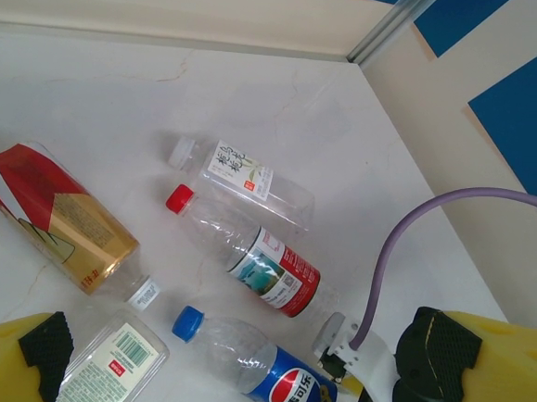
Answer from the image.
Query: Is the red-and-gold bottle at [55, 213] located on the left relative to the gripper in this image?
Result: Yes
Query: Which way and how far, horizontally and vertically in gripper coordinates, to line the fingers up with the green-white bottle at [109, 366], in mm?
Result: To center the green-white bottle at [109, 366] on the tool axis, the gripper moves 100 mm to the left and 161 mm down.
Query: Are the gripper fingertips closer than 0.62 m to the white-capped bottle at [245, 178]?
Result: Yes
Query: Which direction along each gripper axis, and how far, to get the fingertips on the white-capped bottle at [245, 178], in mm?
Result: It's 1 mm to the right, 101 mm down and 336 mm forward.
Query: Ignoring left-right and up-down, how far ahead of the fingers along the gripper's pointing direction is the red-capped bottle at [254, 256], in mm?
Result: About 254 mm, forward only.
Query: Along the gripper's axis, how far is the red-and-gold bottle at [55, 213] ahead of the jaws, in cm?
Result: Estimated 19.5 cm.
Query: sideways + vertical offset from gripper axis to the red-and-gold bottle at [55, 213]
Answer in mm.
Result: Aligning the claw with the red-and-gold bottle at [55, 213] in the tool frame takes 157 mm to the left and 73 mm down.
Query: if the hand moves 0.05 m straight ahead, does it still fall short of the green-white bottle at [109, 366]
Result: Yes
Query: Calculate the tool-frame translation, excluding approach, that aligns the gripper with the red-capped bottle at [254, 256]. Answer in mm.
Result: The alignment correction needed for the red-capped bottle at [254, 256] in the end effector's frame is 11 mm to the right and 156 mm down.
